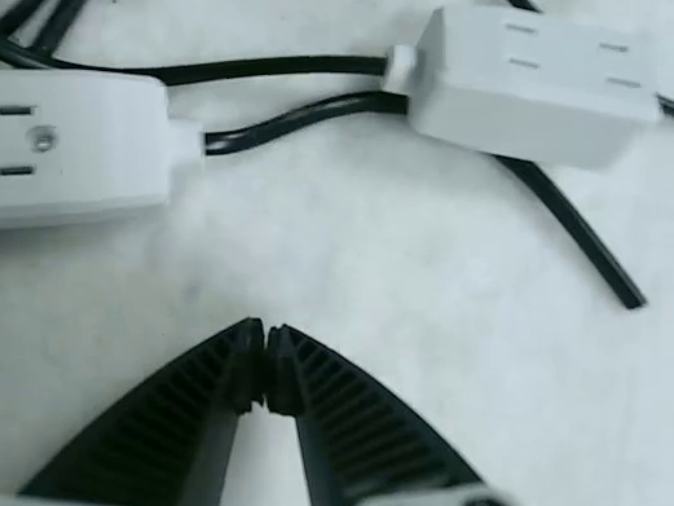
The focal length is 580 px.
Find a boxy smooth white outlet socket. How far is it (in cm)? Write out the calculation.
Position in the image: (514, 83)
Edge pixels: (388, 59), (660, 110)
Apparent span = sqrt((660 - 388)^2 + (110 - 59)^2) = 277 px
Real span ≈ 7.3 cm
Distance = focal length * real span / apparent span = 580 * 7.3 / 277 = 15.3 cm
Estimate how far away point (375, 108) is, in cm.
15.9
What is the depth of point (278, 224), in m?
0.158
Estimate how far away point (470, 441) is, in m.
0.161
